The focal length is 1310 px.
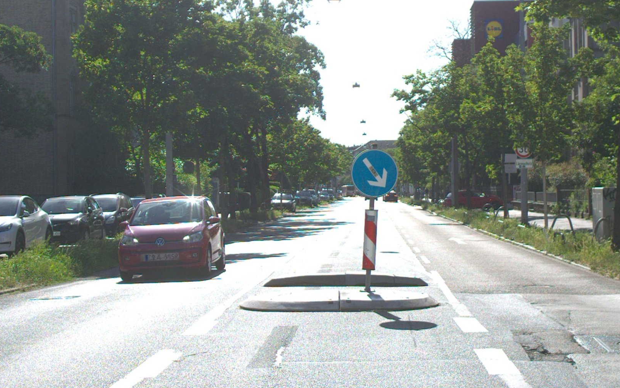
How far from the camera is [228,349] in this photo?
1226 cm

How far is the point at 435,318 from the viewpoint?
14850 millimetres

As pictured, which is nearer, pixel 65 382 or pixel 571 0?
pixel 65 382

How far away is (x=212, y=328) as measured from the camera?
1420 centimetres

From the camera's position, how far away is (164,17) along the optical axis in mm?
36254

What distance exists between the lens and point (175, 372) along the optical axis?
10.9 m

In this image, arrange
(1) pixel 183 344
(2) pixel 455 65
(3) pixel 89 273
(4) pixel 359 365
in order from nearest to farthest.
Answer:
(4) pixel 359 365 → (1) pixel 183 344 → (3) pixel 89 273 → (2) pixel 455 65

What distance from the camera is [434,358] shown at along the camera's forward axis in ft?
37.3

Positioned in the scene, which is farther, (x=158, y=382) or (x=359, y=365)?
(x=359, y=365)

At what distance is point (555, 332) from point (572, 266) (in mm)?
13293

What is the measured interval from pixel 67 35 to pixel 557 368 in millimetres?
64740

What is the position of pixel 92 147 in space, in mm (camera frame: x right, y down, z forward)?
(-12597, -2635, 75897)

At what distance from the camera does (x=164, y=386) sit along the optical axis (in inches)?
400

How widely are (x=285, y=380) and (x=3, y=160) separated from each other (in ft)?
214

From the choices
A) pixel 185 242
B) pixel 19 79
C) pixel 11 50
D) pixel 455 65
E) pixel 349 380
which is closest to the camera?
pixel 349 380

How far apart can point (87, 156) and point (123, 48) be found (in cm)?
3711

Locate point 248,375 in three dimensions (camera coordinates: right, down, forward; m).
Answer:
(-0.49, 1.45, 10.55)

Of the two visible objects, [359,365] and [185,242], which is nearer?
[359,365]

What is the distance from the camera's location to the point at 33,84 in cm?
7284

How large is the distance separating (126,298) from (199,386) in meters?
8.66

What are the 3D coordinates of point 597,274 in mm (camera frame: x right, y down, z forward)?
(5142, 1422, 23560)

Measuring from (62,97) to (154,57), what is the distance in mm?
37673

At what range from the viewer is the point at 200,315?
51.3ft
